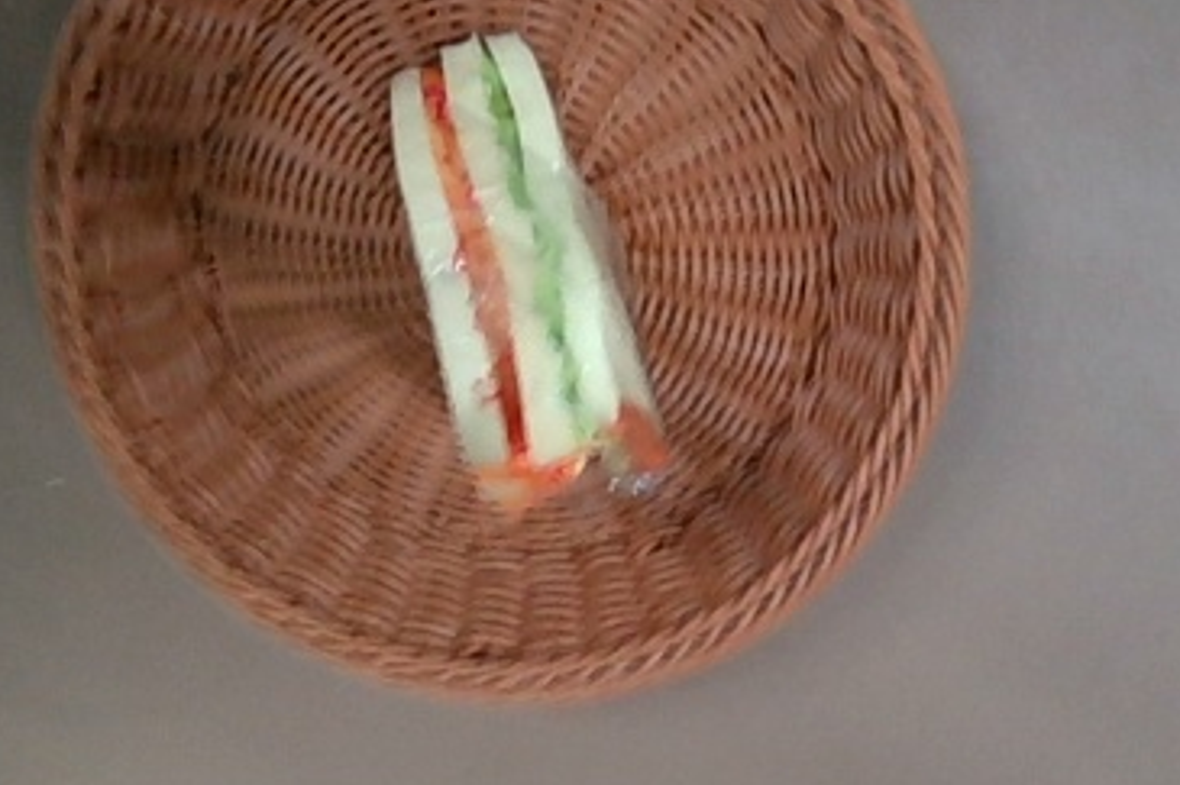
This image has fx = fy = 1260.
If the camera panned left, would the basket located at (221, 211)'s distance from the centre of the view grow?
no
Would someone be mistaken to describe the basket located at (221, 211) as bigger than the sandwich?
no
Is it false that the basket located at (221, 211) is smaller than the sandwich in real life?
yes
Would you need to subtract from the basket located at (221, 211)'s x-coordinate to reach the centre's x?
no
